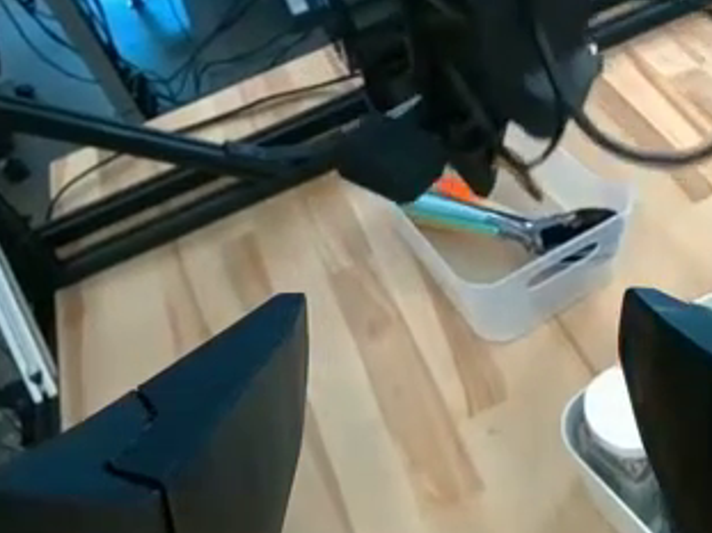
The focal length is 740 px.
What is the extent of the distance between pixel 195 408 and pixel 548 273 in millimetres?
456

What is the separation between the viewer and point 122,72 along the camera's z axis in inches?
66.44

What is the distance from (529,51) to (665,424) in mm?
262

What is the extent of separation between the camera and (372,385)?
1.783 ft

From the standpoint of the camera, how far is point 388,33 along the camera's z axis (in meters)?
0.593

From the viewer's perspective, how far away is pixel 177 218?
0.688m

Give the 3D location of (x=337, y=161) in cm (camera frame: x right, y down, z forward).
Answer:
(-1.0, -6.1, 42.8)

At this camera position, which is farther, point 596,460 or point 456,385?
point 456,385

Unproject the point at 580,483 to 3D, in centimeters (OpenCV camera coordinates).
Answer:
(13.9, 13.3, 46.0)

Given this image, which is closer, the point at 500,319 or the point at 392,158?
the point at 392,158

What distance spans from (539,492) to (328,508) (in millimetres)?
136

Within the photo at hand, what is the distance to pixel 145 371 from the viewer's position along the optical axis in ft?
1.997

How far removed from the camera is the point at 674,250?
1.766 feet

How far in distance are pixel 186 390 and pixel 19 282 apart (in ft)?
2.114

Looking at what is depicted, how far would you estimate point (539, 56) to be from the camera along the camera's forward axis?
336 mm

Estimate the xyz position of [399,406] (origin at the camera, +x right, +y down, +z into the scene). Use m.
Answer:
(0.032, 0.096, 0.527)

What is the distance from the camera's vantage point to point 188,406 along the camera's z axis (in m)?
0.074

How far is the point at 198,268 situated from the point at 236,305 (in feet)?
0.205

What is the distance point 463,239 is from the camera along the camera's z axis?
0.597 m

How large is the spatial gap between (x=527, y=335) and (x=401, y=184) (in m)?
0.188

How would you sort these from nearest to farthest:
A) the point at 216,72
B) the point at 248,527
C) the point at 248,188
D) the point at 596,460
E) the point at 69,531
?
the point at 69,531, the point at 248,527, the point at 596,460, the point at 248,188, the point at 216,72

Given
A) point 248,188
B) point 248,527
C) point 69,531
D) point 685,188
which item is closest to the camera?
point 69,531

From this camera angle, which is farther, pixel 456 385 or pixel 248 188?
pixel 248 188
